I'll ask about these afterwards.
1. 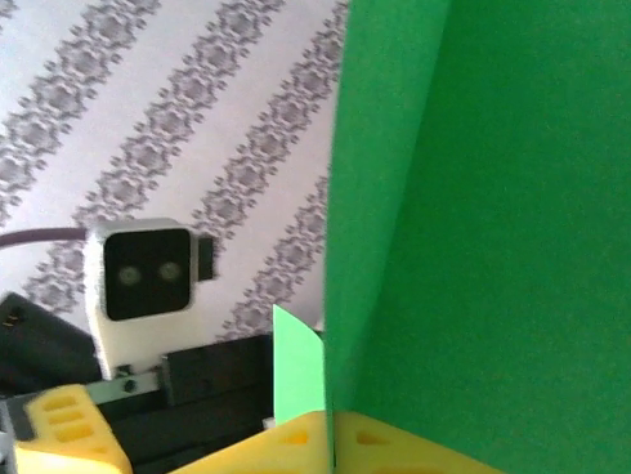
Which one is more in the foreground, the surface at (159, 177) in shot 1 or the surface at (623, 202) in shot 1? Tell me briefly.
The surface at (623, 202) in shot 1, it seems.
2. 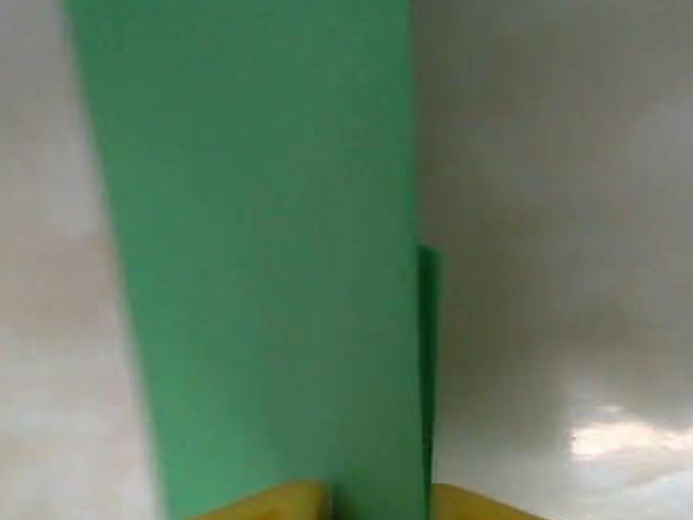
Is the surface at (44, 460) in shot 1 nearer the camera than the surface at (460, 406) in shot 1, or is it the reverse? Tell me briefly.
The surface at (460, 406) in shot 1, I think.
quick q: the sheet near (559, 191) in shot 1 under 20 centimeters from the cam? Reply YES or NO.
YES
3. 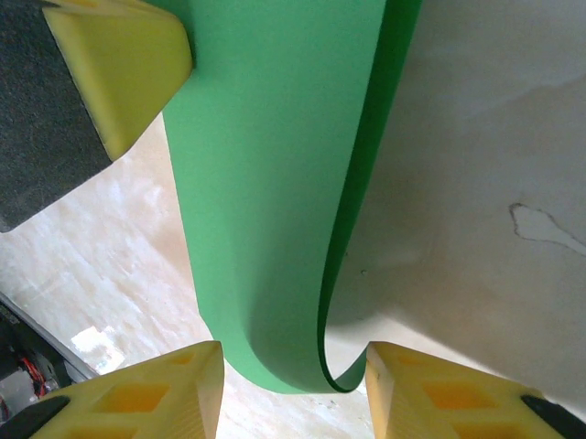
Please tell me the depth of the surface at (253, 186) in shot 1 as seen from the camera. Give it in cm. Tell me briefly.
Its depth is about 78.5 centimeters.
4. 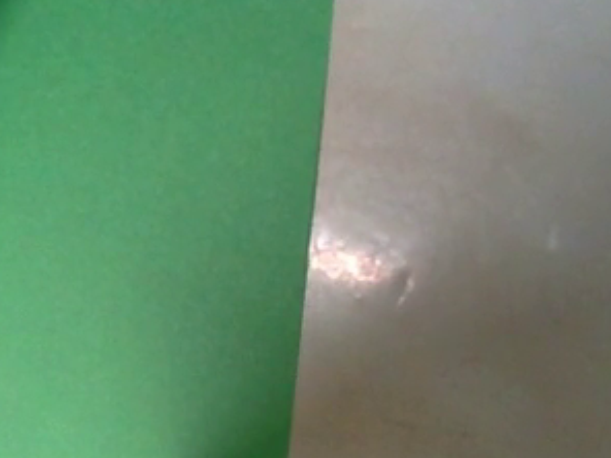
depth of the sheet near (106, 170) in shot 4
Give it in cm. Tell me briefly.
I'd say 7.7 centimeters.
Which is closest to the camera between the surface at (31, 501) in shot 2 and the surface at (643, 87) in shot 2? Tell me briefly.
The surface at (643, 87) in shot 2 is nearer the lens.
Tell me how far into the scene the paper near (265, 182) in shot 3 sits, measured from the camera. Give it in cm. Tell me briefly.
Depth: 10.7 centimeters.
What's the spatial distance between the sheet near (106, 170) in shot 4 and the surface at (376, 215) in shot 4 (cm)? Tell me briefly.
It's about 2.8 centimeters.
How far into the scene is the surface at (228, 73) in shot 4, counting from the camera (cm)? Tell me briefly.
Approximately 6.7 centimeters.
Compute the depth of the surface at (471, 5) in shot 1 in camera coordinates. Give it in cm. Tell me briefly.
The camera is 12.7 centimeters from the surface at (471, 5) in shot 1.
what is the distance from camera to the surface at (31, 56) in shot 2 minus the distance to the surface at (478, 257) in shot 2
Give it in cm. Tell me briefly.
by 2.2 centimeters
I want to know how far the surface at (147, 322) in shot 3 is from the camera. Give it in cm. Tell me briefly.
It's 19.9 centimeters away.
